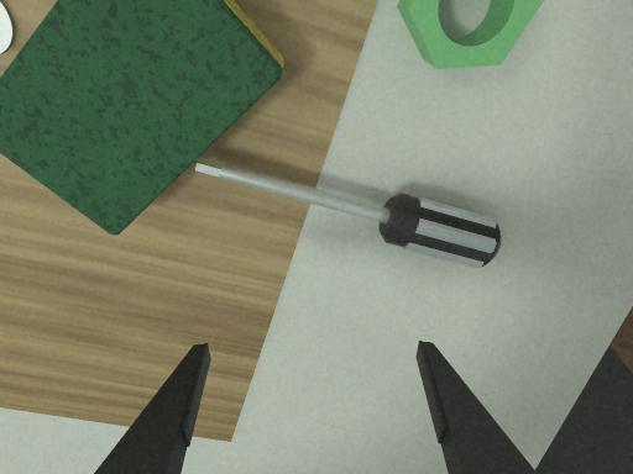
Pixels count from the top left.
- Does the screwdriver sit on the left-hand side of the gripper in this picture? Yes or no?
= no
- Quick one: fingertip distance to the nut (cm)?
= 11.9
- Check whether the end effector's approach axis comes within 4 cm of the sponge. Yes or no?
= no
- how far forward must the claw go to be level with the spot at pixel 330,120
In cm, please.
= 7.7
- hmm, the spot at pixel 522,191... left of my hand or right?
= right
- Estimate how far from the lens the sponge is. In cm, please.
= 14.6
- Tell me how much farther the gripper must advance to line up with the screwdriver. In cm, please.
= 5.5
